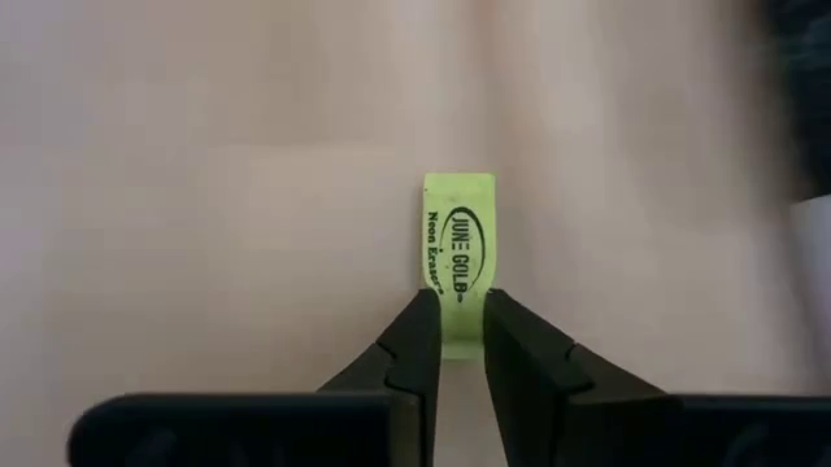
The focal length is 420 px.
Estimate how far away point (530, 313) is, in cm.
8.7
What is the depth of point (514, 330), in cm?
7.9
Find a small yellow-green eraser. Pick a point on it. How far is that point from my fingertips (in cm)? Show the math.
Where the fingertips would meet: pixel (457, 307), depth: about 10.9 cm
Small yellow-green eraser: pixel (460, 193), depth: about 10.2 cm
Forward = object depth - fingertip depth = 10.2 - 10.9 = -0.7 cm
Right of the fingertips: about 0.0 cm
Down from the fingertips: about -2.9 cm
Total distance = sqrt(forward^2 + right^2 + down^2) = sqrt((-0.7)^2 + 0.0^2 + (-2.9)^2) = 3.0 cm
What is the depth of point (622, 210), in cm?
11.5
